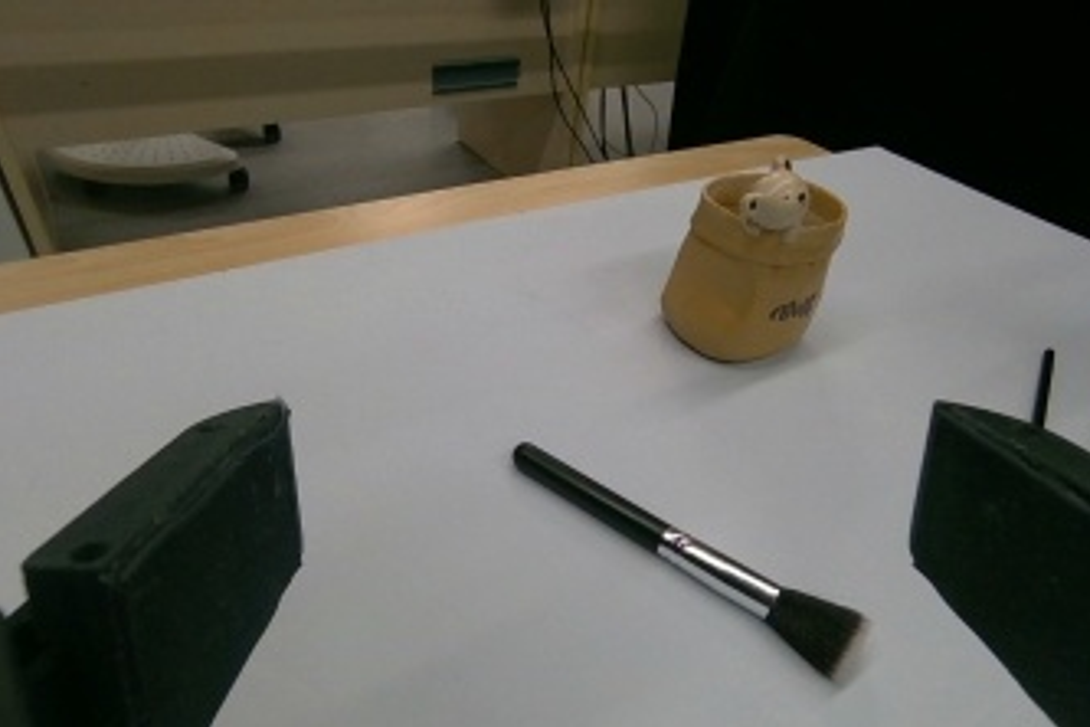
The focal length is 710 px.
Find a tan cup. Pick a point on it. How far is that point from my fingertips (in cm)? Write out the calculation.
Where the fingertips would meet: at (591, 440), depth ≈ 11.4 cm
Tan cup: at (744, 286), depth ≈ 35.2 cm
Ahead = object depth - fingertip depth = 35.2 - 11.4 = 23.8 cm
Right of the fingertips ≈ 9.6 cm
Down from the fingertips ≈ -6.0 cm
Straight-line distance = √(ahead² + right² + down²) = √(23.8² + 9.6² + (-6.0)²) = 26.4 cm
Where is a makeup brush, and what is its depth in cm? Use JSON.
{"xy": [823, 630], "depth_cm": 24.0}
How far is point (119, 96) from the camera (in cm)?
124.2
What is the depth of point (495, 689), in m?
0.228
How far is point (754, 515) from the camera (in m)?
0.296
